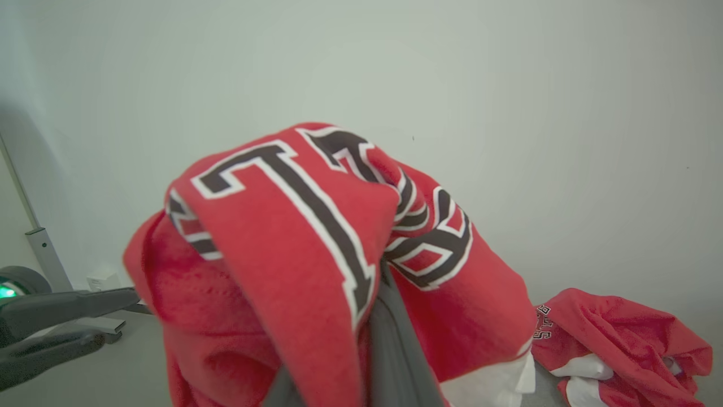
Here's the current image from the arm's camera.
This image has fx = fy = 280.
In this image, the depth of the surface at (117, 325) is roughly 81.5 centimeters.
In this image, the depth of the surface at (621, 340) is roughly 27.2 centimeters.
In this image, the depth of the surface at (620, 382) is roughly 25.6 centimeters.
